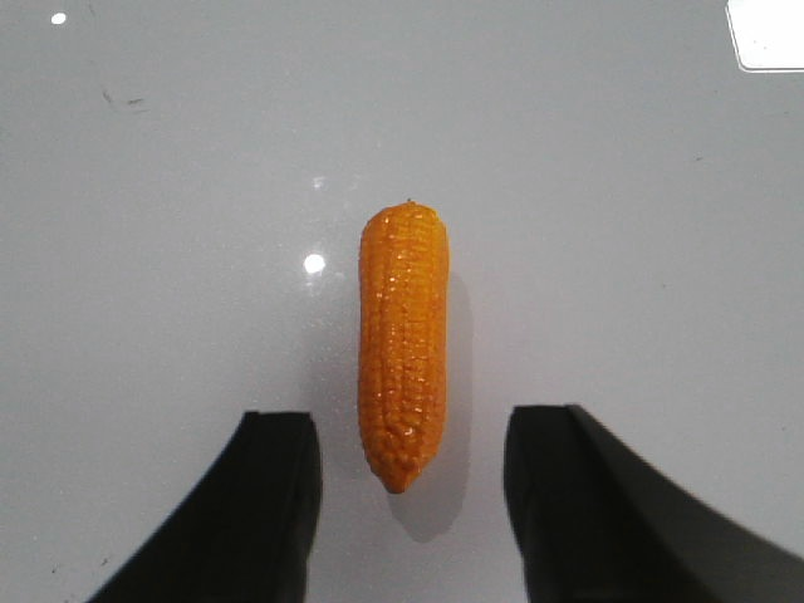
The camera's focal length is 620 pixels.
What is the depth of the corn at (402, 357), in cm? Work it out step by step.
True size: about 13.3 cm
Edge pixels: (401, 491), (404, 204)
Apparent size = sqrt((404 - 401)^2 + (491 - 204)^2) = 287 px
Depth = focal length * true size / apparent size = 620 * 13.3 / 287 = 28.7 cm
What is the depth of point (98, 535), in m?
0.284
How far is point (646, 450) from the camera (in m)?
0.282
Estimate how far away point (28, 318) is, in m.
0.338
